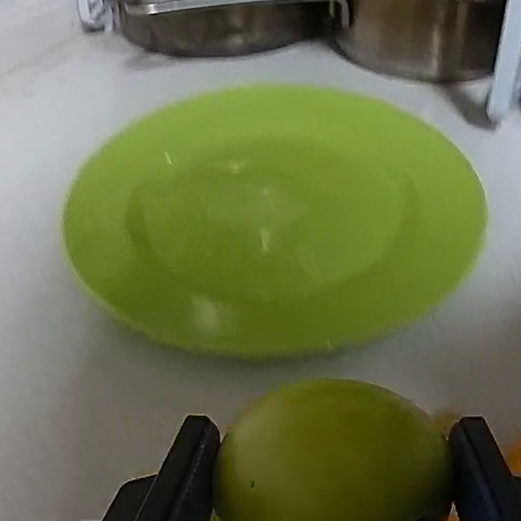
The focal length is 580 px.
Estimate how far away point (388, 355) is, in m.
0.25
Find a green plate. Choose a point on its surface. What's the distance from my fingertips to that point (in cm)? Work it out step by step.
Where the fingertips would meet: pixel (332, 433), depth ≈ 13.1 cm
Green plate: pixel (244, 219), depth ≈ 29.9 cm
Forward = object depth - fingertip depth = 29.9 - 13.1 = 16.8 cm
Right of the fingertips ≈ -4.7 cm
Down from the fingertips ≈ -6.8 cm
Distance = √(forward² + right² + down²) = √(16.8² + (-4.7)² + (-6.8)²) = 18.7 cm
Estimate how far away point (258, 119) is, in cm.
36.0
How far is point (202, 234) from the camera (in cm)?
28.9
